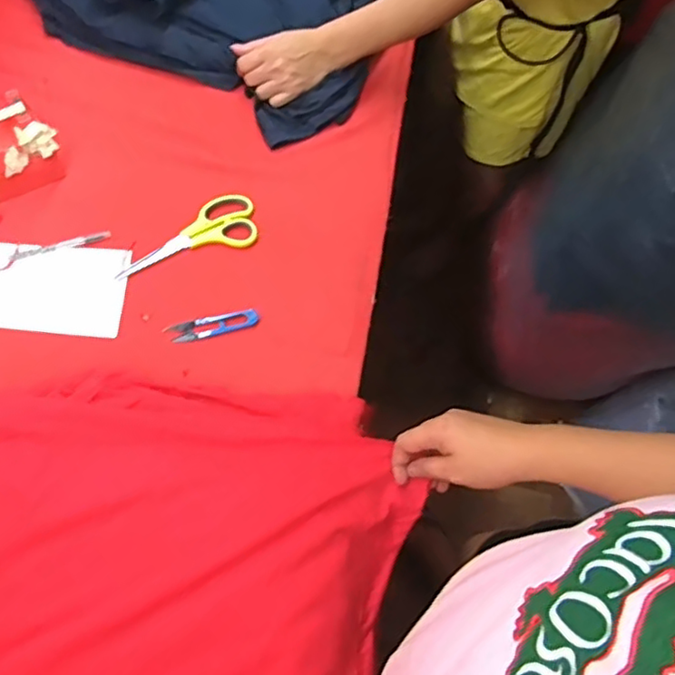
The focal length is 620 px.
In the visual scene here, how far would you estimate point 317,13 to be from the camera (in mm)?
854

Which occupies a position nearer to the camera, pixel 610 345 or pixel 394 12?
pixel 394 12

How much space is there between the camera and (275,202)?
77.8 centimetres

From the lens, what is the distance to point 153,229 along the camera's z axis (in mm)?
746

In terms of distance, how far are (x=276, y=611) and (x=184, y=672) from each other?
94 millimetres

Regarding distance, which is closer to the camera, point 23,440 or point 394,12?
point 23,440

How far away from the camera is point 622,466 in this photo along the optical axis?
511 millimetres

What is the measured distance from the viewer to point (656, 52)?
1005 millimetres

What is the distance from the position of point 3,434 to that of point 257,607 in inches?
11.57

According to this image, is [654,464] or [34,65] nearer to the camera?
[654,464]

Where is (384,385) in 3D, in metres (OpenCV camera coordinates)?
(0.126, 0.131, 1.702)

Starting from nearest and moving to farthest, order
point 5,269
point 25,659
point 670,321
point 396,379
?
point 25,659
point 5,269
point 670,321
point 396,379

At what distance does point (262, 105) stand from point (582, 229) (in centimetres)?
55.9

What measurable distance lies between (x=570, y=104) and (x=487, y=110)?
5.41 inches

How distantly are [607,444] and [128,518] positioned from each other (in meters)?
0.430

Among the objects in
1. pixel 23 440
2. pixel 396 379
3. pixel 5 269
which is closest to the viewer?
pixel 23 440

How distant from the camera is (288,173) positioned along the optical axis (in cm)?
80.4

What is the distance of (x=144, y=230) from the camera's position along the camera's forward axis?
2.439 ft

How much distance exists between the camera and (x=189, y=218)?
2.483 feet

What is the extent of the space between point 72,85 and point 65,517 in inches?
22.56

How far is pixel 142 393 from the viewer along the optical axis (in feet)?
2.053

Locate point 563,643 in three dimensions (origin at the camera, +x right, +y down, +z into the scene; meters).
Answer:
(0.105, 0.143, 0.294)

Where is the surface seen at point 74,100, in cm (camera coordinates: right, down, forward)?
(-34.7, -31.3, 80.1)
